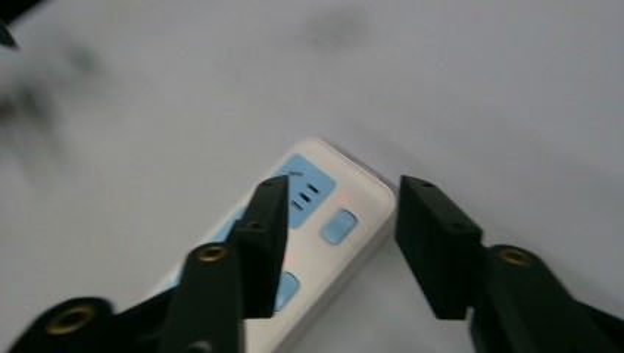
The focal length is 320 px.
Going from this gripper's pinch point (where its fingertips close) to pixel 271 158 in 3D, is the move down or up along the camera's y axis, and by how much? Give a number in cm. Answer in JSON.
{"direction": "up", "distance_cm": 2.2}

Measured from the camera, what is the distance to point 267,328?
14.7cm

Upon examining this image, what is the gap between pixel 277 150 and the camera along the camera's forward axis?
0.226 meters

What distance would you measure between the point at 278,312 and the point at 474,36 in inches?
8.59

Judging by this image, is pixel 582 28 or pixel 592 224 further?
pixel 582 28

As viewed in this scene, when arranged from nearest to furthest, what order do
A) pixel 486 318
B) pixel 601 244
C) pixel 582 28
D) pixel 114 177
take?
pixel 486 318 < pixel 601 244 < pixel 582 28 < pixel 114 177

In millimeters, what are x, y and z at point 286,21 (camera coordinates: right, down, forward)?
(-22, -139, 284)

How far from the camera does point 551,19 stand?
20.8cm

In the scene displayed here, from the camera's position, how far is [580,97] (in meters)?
0.181

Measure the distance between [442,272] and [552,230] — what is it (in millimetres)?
121

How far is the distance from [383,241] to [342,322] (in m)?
0.048

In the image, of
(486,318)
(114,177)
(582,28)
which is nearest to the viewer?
(486,318)

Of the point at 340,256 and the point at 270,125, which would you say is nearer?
the point at 340,256

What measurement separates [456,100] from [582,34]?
8.5 centimetres

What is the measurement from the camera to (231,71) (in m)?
0.276

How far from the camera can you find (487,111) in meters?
0.194

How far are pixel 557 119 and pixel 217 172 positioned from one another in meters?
0.217

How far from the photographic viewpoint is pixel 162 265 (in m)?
0.212

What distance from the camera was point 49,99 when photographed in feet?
1.124

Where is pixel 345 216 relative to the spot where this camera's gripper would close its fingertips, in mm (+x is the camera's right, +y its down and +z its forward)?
(8, 12, 48)

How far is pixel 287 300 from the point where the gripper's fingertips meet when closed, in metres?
0.065

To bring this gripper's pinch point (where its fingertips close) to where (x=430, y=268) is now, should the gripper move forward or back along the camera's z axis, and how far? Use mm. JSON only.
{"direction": "back", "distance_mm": 30}

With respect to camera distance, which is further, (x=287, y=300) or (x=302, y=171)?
(x=302, y=171)

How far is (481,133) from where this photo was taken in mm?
189

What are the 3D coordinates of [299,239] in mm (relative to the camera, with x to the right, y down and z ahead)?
(-6, 31, 162)

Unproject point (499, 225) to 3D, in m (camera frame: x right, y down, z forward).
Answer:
(0.098, 0.025, 0.166)

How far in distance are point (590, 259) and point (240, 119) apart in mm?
227
